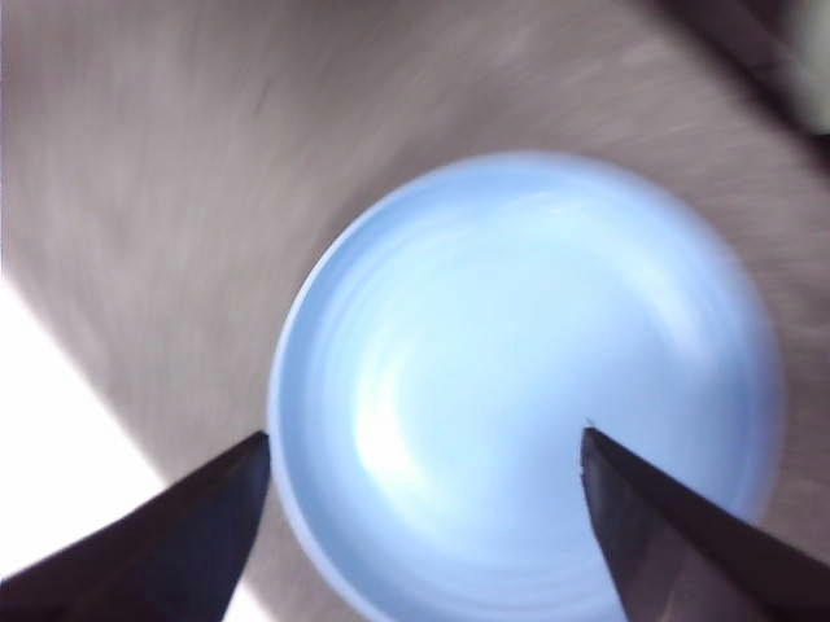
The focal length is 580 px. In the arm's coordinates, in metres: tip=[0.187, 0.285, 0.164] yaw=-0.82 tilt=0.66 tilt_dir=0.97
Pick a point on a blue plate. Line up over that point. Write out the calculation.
Blue plate: pixel (520, 298)
Going straight down, the gripper lands at: (474, 459)
Gap right in the image ≈ 0.022 m
Gap up in the image ≈ 0.069 m
Image right, in the arm's axes = (cos(yaw), sin(yaw)) = (cos(-0.82), sin(-0.82)) = (0.682, -0.731)
Image up, in the arm's axes = (-sin(yaw), cos(yaw)) = (0.731, 0.682)
Move = gap right × image right + gap up × image up = 0.022 × (0.682, -0.731) + 0.069 × (0.731, 0.682) = (0.065, 0.031) m
Target = tip + move = (0.187, 0.285) + (0.065, 0.031) = (0.252, 0.316) m
Distance to move = √(0.065² + 0.031²) = 0.072 m
Lined up already (within 0.02 m)? 0.072 ≥ 0.02, so no
